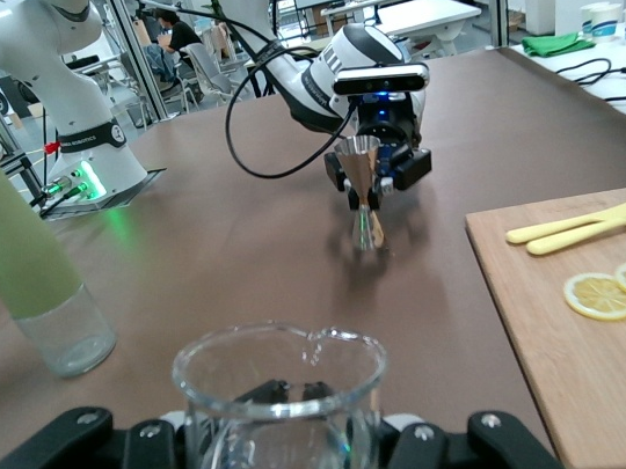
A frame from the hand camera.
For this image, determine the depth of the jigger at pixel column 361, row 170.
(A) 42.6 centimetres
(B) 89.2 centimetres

(A)

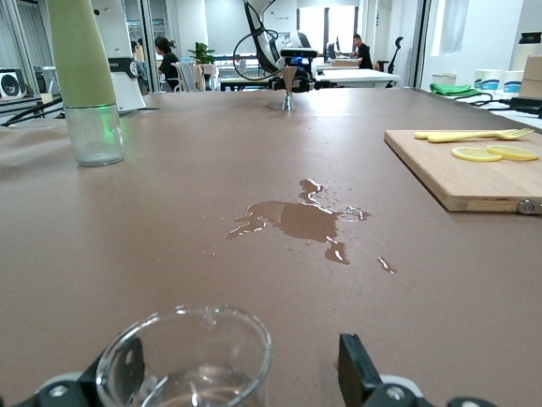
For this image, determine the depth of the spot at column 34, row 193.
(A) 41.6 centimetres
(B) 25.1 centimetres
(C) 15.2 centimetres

(A)

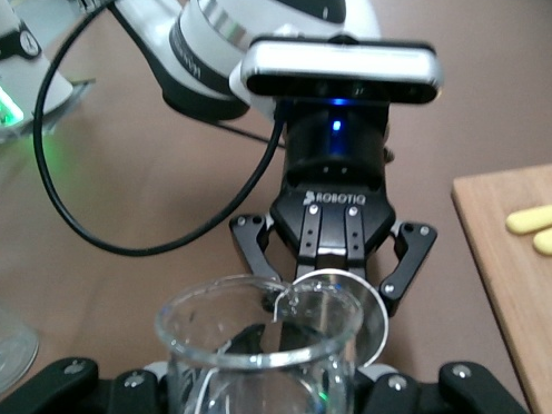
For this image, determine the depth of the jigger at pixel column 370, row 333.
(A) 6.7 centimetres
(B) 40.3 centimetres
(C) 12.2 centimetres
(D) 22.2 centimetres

(D)

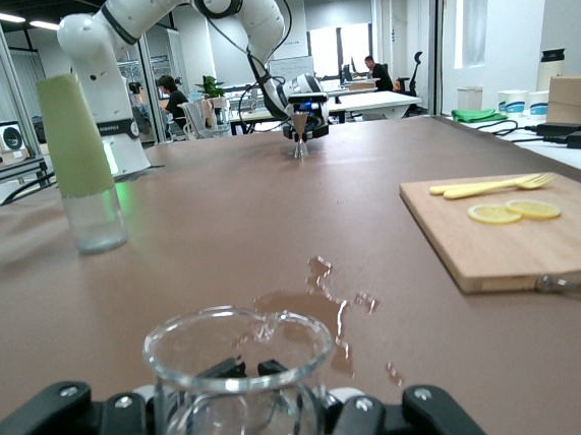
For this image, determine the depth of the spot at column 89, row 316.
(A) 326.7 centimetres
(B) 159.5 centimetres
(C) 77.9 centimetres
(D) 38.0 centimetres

(D)

